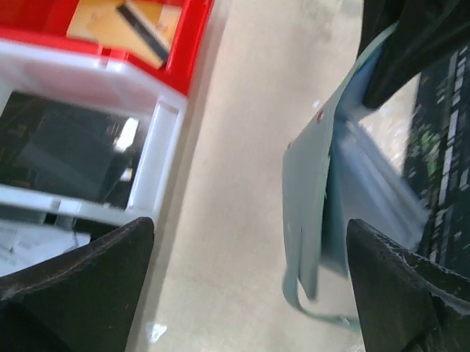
- Does a leftward nudge carry the card holder at column 307, row 187 toward the centre or away from the centre of the image?
= toward the centre
- If you cut the picture in two and binned the half without the part of the card holder at column 307, row 187, which half, right or left, did you bin?
= left
- Is a small rightward camera yaw a good way to centre the orange-yellow card at column 111, row 20?
= no
